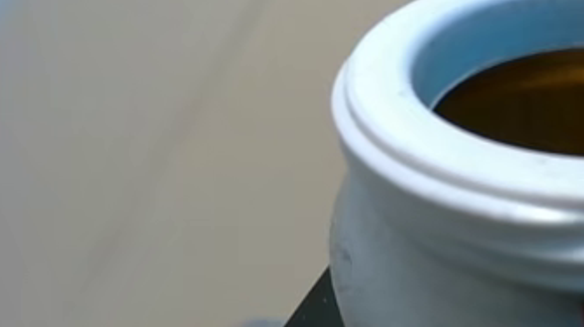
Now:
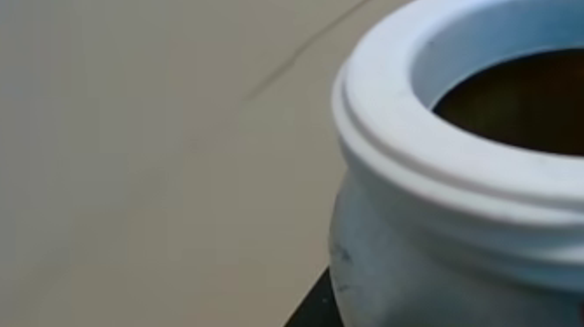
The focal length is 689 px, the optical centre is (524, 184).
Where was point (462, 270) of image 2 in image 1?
on the gripper
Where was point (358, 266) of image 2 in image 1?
on the gripper
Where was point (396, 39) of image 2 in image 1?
on the gripper
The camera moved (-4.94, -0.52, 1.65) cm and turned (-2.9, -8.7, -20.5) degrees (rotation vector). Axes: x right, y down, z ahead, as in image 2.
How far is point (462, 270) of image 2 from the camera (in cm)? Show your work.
Same point in image 1: it moves with the camera, so can't triangulate
Depth ≈ 6.5 cm
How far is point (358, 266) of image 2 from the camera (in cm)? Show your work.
Same point in image 1: it moves with the camera, so can't triangulate
Depth ≈ 7.3 cm
